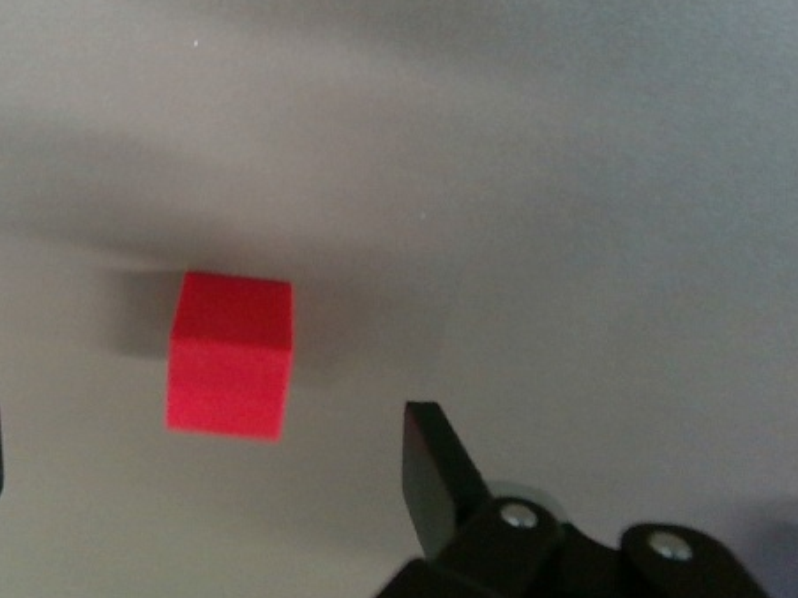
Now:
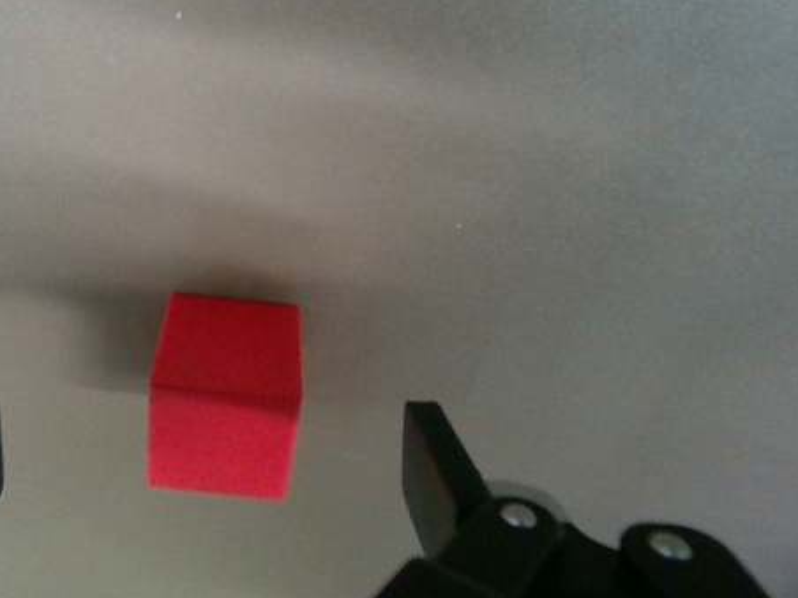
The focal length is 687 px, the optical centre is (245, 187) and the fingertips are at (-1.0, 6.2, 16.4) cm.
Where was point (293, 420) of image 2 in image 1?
[287, 377]
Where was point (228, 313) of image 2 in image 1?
[233, 286]
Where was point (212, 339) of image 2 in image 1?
[220, 305]
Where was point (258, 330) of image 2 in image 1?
[258, 302]
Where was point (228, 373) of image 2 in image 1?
[233, 336]
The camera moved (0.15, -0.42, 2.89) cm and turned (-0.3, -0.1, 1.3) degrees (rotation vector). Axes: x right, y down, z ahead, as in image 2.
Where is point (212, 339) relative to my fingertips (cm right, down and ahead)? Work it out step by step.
Same point in image 1: (220, 305)
Lens distortion: small
Corrected for the turn = (220, 305) rotated by (0.3, 0.1, -1.3) degrees = (224, 302)
Shift in y = 302 - 339 = -37 px
Pixels from centre = 302 - 187 = 115 px
Depth = (focal length * move down - pixels from centre * move ahead) / shift = (687 * (-0.42) - 115 * 2.89) / (-37) = (-288.54 - 332.35) / (-37) = -620.89 / (-37) = 16.8 cm
Right of the camera = (x - centre x) * depth / focal length = (212 - 245) * 16.8 / 687 = -0.8 cm
Down from the camera = (y - centre y) * depth / focal length = (339 - 187) * 16.8 / 687 = 3.7 cm
From the fingertips = (right, down, depth) - fingertips = (-0.8, 3.7, 16.8) - (-1.0, 6.2, 16.4) = (0.2, -2.5, 0.4) cm
Is that point where the fingertips would close? no
